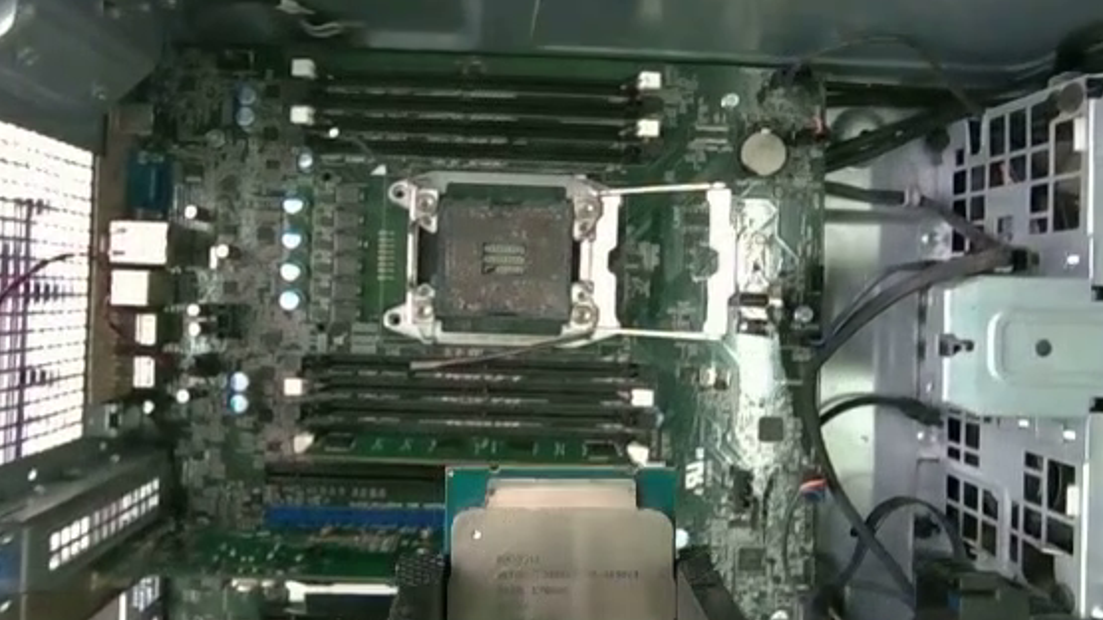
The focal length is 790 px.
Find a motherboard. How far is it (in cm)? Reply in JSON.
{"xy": [470, 259], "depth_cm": 34.7}
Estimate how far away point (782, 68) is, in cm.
35.3
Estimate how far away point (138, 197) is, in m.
0.336
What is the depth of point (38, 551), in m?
0.242
